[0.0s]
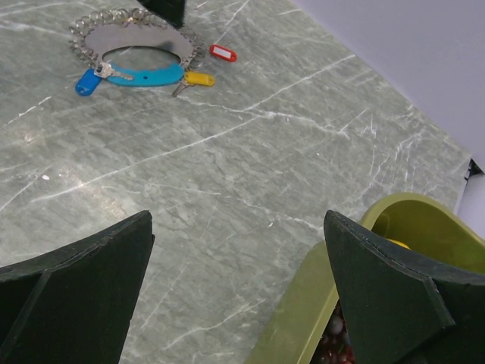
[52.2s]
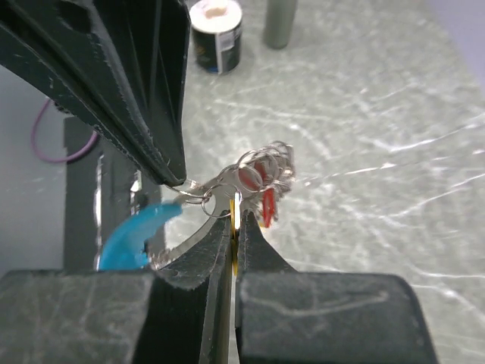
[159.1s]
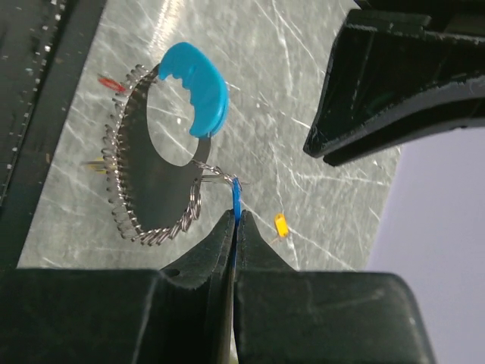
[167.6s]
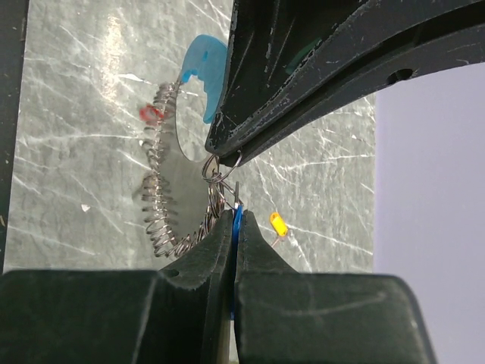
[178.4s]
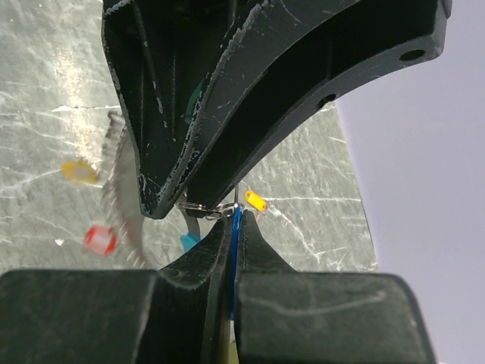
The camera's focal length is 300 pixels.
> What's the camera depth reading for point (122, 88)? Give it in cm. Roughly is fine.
About 11cm
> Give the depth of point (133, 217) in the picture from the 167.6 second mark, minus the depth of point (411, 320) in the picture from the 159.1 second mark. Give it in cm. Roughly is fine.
36cm
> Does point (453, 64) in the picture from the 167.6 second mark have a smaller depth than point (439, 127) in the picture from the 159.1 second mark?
Yep
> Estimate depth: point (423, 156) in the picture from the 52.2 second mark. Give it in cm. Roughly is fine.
About 57cm
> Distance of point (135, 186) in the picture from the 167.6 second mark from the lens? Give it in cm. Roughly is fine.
About 39cm
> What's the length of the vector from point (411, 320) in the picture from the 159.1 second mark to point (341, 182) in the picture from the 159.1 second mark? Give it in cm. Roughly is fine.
About 65cm
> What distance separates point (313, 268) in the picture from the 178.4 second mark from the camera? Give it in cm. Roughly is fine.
About 62cm
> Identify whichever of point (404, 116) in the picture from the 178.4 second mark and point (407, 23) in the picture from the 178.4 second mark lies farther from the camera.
Point (404, 116) in the picture from the 178.4 second mark
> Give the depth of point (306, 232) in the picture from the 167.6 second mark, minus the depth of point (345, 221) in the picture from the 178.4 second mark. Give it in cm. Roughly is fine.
-11cm
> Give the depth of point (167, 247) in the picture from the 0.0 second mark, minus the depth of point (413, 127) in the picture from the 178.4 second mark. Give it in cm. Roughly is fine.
-26cm
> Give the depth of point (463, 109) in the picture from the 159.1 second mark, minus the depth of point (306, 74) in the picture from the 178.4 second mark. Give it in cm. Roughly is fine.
5cm
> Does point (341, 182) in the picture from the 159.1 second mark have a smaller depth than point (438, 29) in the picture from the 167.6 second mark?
Nope
